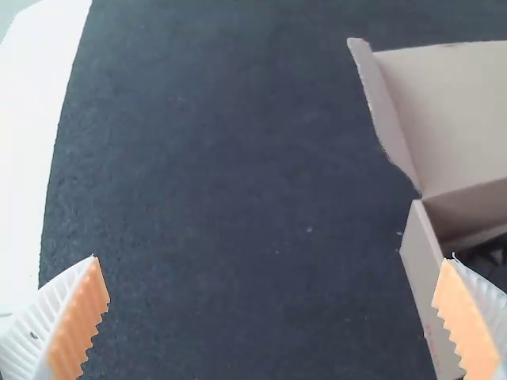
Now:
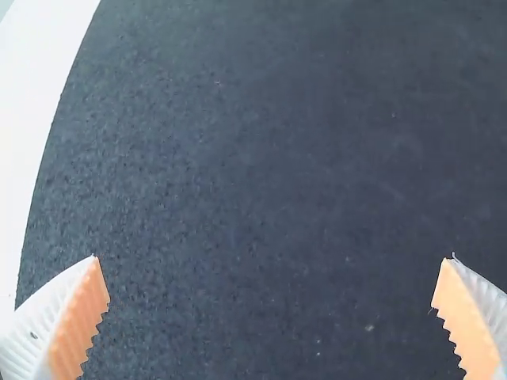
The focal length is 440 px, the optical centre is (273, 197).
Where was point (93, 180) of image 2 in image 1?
[97, 174]
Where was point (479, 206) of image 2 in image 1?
[375, 145]
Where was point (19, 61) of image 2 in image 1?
[13, 105]
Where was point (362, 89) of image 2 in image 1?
[282, 87]
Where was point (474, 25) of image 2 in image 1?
[364, 32]
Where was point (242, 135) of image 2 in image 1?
[203, 128]
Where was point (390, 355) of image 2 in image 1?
[328, 244]
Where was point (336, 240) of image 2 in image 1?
[276, 179]
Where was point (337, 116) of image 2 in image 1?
[267, 107]
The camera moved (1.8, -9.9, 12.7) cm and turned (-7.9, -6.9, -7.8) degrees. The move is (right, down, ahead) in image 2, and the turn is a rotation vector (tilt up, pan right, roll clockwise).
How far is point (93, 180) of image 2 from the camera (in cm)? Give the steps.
In image 1: (97, 174)
Lens distortion: too large to triangulate
Depth by eye ≈ 34.0 cm
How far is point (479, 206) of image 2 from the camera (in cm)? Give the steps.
In image 1: (375, 145)
Lens distortion: too large to triangulate
Depth by eye ≈ 27.8 cm
